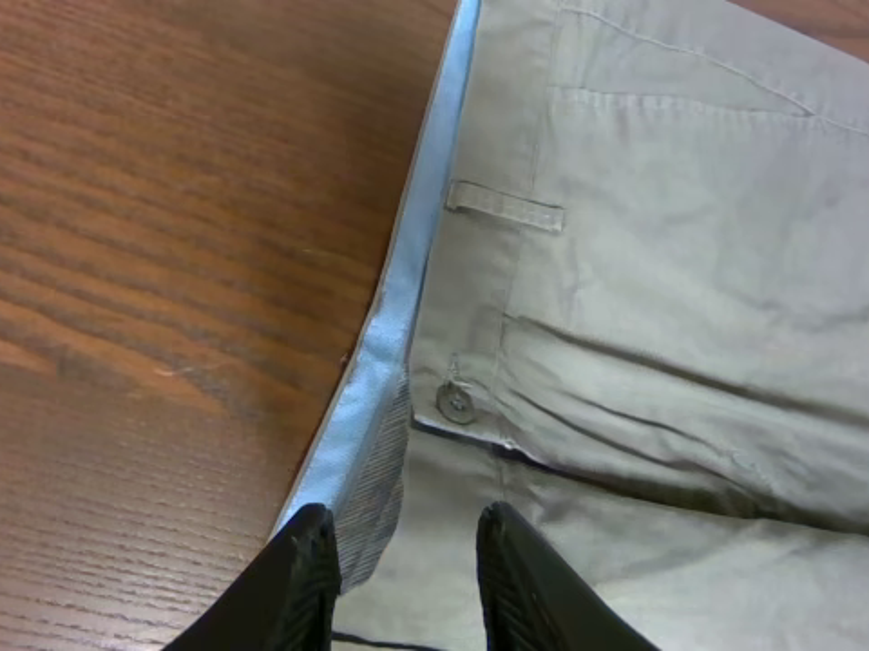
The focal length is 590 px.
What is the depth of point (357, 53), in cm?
24.9
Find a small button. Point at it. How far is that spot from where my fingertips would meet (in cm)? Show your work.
Where the fingertips would meet: pixel (403, 534), depth: about 9.5 cm
Small button: pixel (453, 400), depth: about 23.2 cm
Ahead = object depth - fingertip depth = 23.2 - 9.5 = 13.7 cm
Right of the fingertips: about 1.8 cm
Down from the fingertips: about -0.5 cm
Total distance = sqrt(ahead^2 + right^2 + down^2) = sqrt(13.7^2 + 1.8^2 + (-0.5)^2) = 13.8 cm
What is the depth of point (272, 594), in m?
0.06
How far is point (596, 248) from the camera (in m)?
0.26
